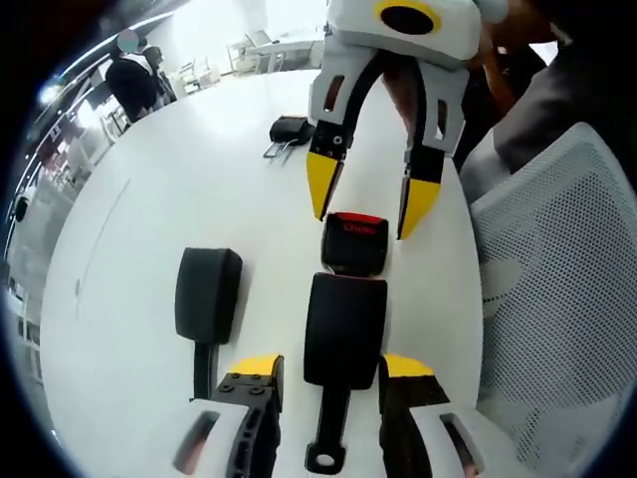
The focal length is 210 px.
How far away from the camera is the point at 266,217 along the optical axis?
0.625 feet

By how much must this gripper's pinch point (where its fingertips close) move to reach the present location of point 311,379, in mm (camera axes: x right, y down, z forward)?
(-14, 22, 2)

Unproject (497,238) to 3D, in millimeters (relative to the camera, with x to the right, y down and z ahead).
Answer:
(173, -16, 164)

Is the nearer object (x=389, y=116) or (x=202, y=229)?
(x=202, y=229)

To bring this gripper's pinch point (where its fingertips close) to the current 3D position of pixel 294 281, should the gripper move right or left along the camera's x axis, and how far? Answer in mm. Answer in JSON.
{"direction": "left", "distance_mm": 30}

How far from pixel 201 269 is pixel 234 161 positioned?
15.8 cm

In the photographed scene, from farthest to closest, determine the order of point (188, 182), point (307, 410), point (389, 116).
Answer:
point (389, 116) > point (188, 182) > point (307, 410)

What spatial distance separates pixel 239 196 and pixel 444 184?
0.749 ft

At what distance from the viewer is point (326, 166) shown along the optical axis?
13.0cm

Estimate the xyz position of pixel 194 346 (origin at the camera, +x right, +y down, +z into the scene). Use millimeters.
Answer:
(-106, 73, 132)

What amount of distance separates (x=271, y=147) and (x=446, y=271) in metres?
0.239

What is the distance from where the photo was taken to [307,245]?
0.177 metres

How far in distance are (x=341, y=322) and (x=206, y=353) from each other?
0.361ft

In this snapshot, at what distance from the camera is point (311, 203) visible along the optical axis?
19.6 cm

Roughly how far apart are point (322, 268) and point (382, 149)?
168 mm

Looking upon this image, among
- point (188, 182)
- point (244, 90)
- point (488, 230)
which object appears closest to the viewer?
point (488, 230)

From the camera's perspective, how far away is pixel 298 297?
15.9 centimetres

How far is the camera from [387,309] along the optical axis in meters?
0.154

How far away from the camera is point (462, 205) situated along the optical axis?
0.195 m

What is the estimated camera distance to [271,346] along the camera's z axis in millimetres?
144

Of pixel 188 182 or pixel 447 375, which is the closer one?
pixel 447 375

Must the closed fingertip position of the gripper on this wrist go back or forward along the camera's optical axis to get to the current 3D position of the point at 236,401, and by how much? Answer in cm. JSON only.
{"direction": "back", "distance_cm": 6.2}

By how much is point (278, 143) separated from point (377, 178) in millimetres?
132

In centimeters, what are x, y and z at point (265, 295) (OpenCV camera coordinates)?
(-4.9, 3.3, 16.0)

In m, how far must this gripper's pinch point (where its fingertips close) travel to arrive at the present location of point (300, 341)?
0.038

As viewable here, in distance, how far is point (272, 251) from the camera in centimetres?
17.6

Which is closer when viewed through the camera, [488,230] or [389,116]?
[488,230]
